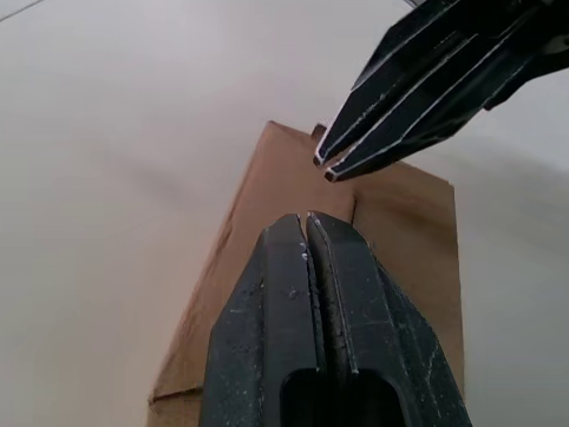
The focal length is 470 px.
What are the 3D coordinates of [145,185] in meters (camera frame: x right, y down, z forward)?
(-0.061, -0.012, 0.202)

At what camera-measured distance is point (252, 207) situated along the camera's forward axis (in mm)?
127

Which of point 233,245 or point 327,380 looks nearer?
point 327,380

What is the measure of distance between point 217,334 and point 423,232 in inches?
3.36

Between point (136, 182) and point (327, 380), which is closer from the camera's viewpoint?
point (327, 380)

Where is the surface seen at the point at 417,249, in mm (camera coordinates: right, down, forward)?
(36, 10, 130)

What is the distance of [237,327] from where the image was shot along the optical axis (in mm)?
65

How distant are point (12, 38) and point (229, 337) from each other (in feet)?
0.810

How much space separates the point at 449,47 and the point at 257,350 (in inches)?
3.71

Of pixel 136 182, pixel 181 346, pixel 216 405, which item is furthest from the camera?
pixel 136 182

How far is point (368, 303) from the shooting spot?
0.065m

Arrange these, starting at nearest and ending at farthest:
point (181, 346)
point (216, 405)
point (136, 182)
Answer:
point (216, 405) → point (181, 346) → point (136, 182)

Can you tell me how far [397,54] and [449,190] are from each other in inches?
2.22

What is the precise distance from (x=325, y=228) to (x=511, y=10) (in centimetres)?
8.6

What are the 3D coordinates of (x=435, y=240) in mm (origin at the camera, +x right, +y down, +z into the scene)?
(42, 7, 134)

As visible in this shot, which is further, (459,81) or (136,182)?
(136,182)

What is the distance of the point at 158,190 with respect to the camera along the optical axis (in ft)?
0.661

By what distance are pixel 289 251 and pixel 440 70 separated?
68 millimetres

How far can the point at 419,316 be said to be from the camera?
68mm

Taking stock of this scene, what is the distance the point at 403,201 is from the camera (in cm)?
13.8

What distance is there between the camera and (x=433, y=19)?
120 mm

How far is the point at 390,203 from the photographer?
5.37 inches

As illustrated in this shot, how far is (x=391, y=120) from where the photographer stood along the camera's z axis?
108mm
